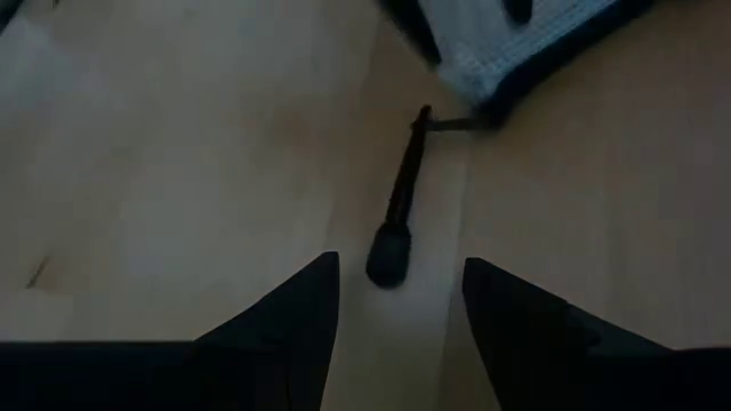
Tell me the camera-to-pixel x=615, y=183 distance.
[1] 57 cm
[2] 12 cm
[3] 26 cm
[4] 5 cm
2
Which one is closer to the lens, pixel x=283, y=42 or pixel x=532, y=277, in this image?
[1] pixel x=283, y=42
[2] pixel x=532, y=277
2
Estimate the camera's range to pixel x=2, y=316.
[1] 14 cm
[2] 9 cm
1
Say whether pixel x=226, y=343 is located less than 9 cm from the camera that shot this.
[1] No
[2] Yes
2
